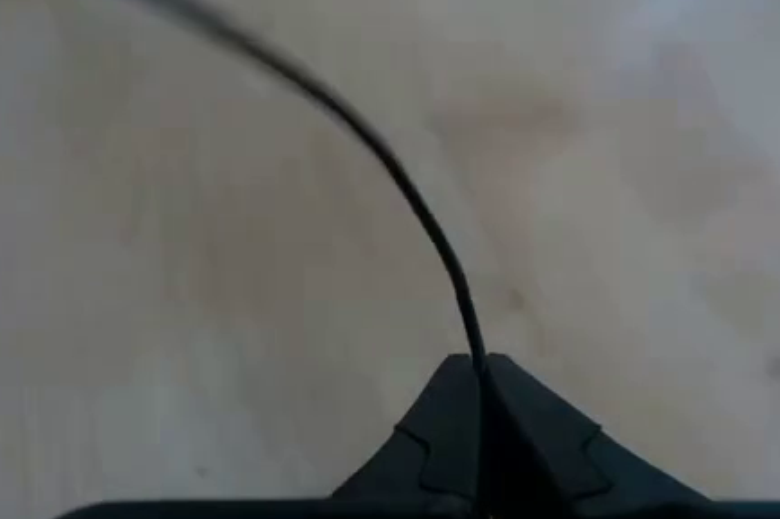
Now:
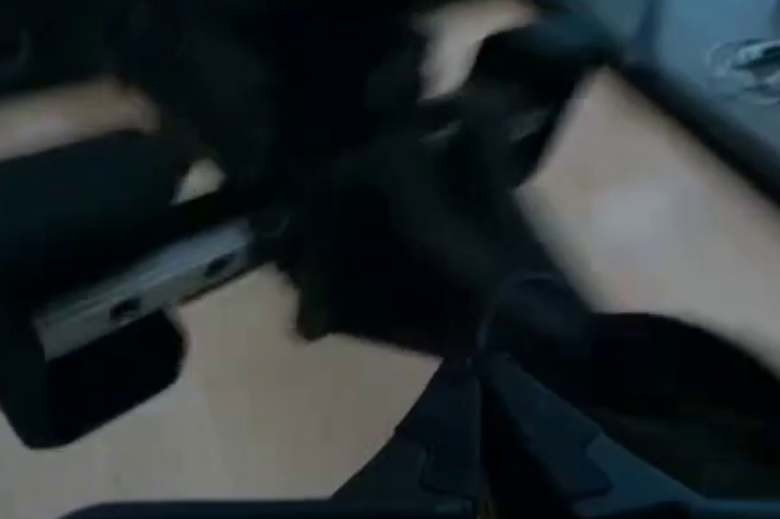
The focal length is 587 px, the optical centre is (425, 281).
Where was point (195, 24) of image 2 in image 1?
moved
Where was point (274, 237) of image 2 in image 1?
moved
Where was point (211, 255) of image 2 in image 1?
moved
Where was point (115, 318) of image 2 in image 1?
moved
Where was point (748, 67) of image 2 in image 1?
out of view
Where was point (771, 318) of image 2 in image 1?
out of view
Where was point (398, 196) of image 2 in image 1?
moved
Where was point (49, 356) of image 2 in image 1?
moved
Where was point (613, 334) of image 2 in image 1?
moved
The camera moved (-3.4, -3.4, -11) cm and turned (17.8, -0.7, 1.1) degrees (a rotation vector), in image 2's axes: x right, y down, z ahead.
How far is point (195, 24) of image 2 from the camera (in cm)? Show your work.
In image 1: it moved, so can't triangulate
Depth by eye ≈ 14.3 cm
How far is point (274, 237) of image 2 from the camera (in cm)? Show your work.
In image 1: it moved, so can't triangulate
Depth by eye ≈ 13.4 cm
